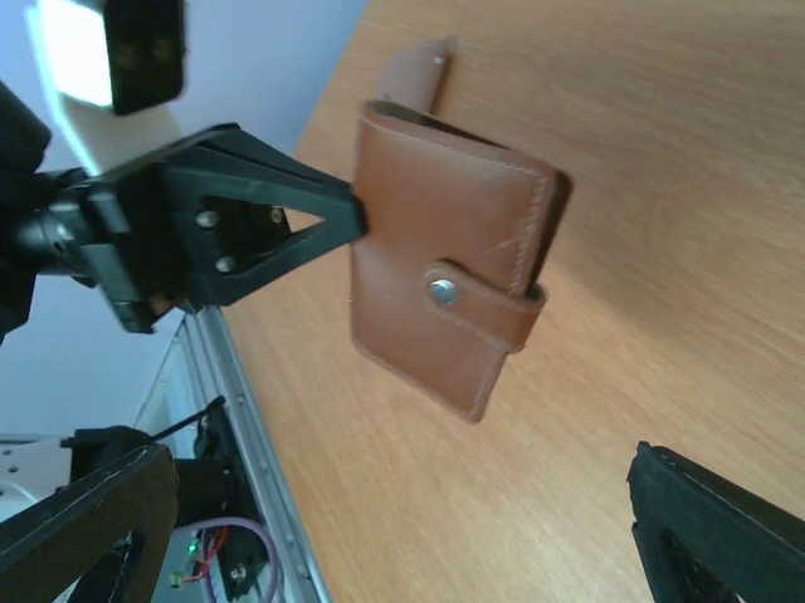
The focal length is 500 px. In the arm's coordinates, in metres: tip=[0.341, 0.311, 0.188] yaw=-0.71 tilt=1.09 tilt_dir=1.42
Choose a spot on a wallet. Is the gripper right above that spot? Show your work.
Wallet: pixel (439, 251)
Where the gripper would land: (699, 491)
Gap right in the picture: about -0.026 m
Gap up in the picture: about 0.074 m
Picture right, in the arm's axes = (cos(yaw), sin(yaw)) = (cos(-0.71), sin(-0.71)) = (0.758, -0.652)
Picture up, in the arm's axes = (-sin(yaw), cos(yaw)) = (0.652, 0.758)
Move = gap right * picture right + gap up * picture up = -0.026 * (0.758, -0.652) + 0.074 * (0.652, 0.758) = (0.029, 0.073) m
Goal = tip + move = (0.341, 0.311) + (0.029, 0.073) = (0.370, 0.384) m
Length of the move = sqrt(0.029^2 + 0.073^2) = 0.079 m
Lined up (within 0.02 m)? 0.079 >= 0.02, so no
